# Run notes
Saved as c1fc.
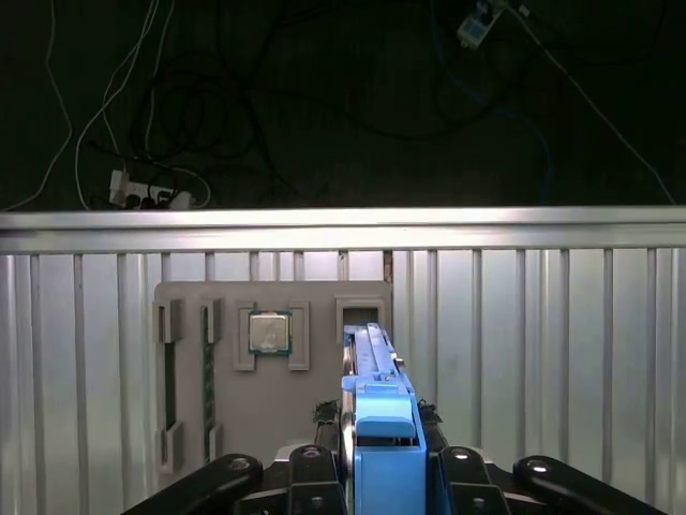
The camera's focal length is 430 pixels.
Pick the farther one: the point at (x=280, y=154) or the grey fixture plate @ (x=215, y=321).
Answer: the point at (x=280, y=154)
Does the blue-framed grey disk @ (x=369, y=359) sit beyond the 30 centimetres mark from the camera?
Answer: no
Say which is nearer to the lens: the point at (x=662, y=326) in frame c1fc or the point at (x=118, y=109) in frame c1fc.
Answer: the point at (x=662, y=326) in frame c1fc
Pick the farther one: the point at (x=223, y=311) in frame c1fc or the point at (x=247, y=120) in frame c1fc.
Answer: the point at (x=247, y=120) in frame c1fc
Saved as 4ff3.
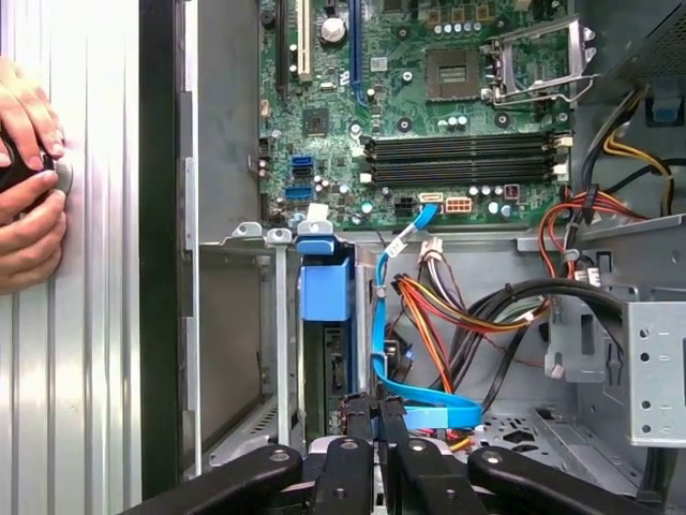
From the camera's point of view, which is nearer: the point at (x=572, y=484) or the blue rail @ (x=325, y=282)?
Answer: the point at (x=572, y=484)
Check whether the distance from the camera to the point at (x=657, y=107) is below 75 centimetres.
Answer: yes
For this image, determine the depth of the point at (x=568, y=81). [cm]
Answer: 29.8 centimetres
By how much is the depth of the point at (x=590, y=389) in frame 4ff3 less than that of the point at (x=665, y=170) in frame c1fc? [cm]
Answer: 91.3 centimetres
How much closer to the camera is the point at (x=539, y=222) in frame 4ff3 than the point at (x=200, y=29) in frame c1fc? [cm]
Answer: 86.0 centimetres
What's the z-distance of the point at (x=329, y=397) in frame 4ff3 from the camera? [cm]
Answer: 20.5 centimetres
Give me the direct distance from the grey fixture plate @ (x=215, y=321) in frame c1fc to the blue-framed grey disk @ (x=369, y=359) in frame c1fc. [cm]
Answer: 21.3 centimetres
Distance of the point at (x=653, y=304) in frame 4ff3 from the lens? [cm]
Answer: 17.5 centimetres
